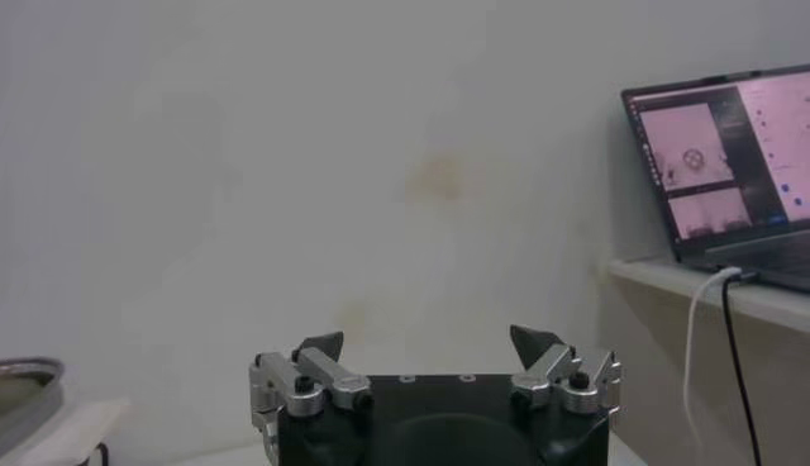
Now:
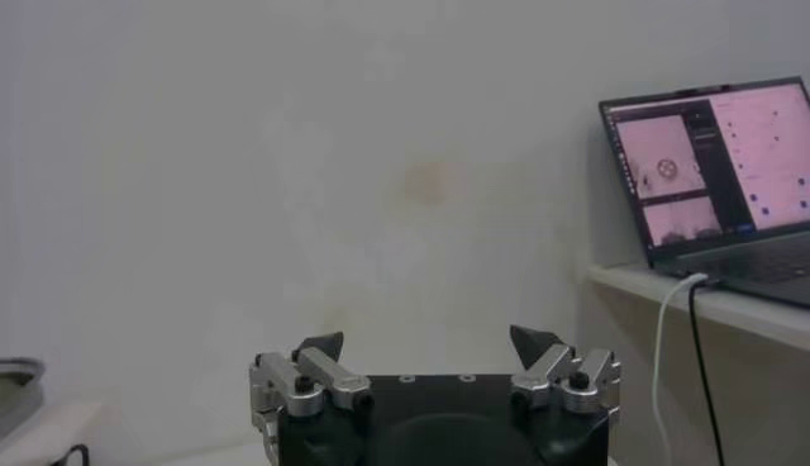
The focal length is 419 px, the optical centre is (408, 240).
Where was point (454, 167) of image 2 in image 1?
[473, 160]
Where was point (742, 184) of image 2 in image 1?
[773, 174]
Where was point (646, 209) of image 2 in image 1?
[671, 202]
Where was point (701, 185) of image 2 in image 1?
[729, 176]
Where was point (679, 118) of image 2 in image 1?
[705, 106]
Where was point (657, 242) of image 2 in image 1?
[684, 236]
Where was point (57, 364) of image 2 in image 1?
[75, 362]
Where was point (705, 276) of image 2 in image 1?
[738, 270]
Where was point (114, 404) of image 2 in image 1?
[132, 403]
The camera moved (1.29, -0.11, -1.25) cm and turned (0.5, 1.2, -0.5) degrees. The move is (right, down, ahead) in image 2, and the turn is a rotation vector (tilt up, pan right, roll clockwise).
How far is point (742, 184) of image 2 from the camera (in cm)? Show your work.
In image 1: (773, 174)
Lens distortion: small
With the camera's turn undone = (773, 174) rotated by (-0.5, -1.2, 0.5) degrees = (758, 182)
Shift in x = 758 − 742 = 16 px
Pixels from centre = 758 − 408 = 350 px
Depth = (focal length × move right − pixels from centre × move ahead) / shift = (419 × 1.29 − 350 × (-1.25)) / 16 = (540.51 − (-437.5)) / 16 = 978.01 / 16 = 61.1 cm
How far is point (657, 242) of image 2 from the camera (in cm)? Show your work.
In image 1: (684, 236)
Lens distortion: small
With the camera's turn undone = (684, 236) rotated by (-0.5, -1.2, 0.5) degrees = (672, 242)
Shift in x = 672 − 657 = 15 px
Pixels from centre = 672 − 408 = 264 px
Depth = (focal length × move right − pixels from centre × move ahead) / shift = (419 × 1.29 − 264 × (-1.25)) / 15 = (540.51 − (-330)) / 15 = 870.51 / 15 = 58.0 cm
